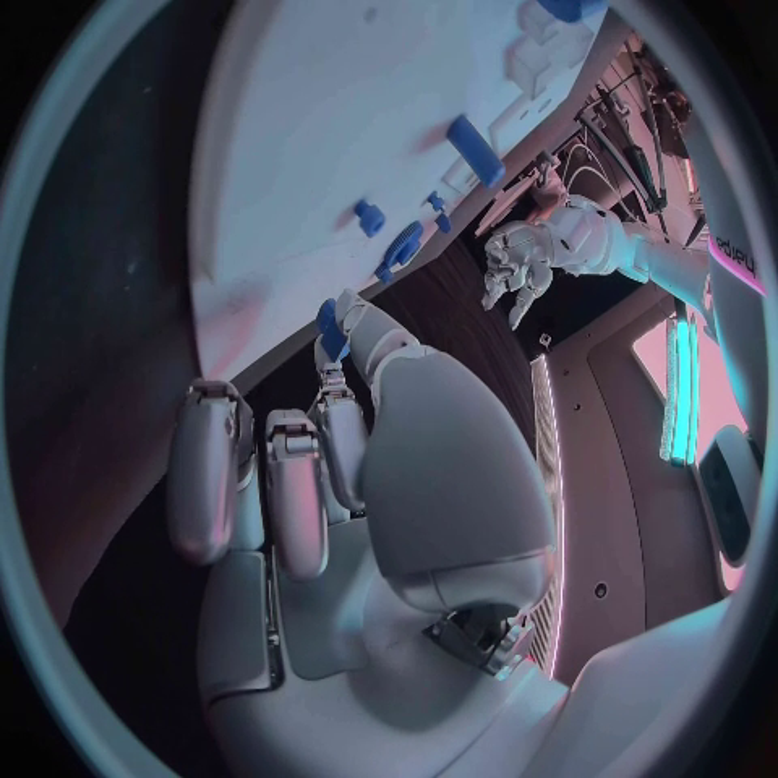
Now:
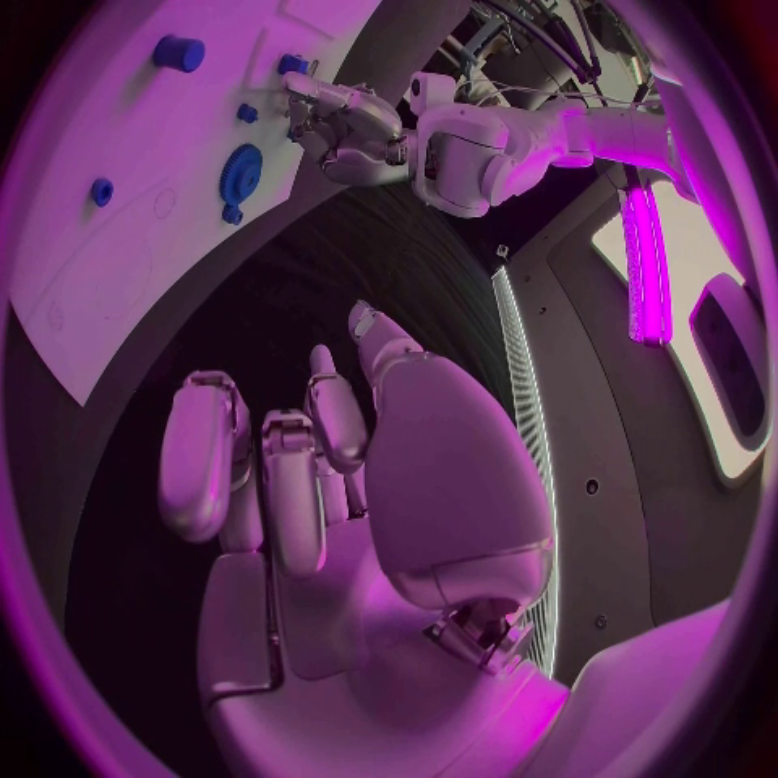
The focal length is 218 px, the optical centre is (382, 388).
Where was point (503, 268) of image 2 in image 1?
[543, 356]
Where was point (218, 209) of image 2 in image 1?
[375, 265]
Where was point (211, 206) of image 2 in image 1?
[373, 261]
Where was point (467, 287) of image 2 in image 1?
[509, 370]
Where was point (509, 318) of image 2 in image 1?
[543, 407]
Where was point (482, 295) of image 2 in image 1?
[520, 379]
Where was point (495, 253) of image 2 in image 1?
[537, 340]
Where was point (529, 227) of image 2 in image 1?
[573, 322]
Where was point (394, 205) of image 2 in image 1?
[455, 274]
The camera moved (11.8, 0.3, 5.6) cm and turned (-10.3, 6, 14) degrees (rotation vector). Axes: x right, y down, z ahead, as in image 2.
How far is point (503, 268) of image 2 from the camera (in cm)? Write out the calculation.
In image 1: (543, 356)
Lens distortion: too large to triangulate
Depth by eye ≈ 254.2 cm
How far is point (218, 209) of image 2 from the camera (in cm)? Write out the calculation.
In image 1: (375, 265)
Lens distortion: too large to triangulate
Depth by eye ≈ 17.6 cm
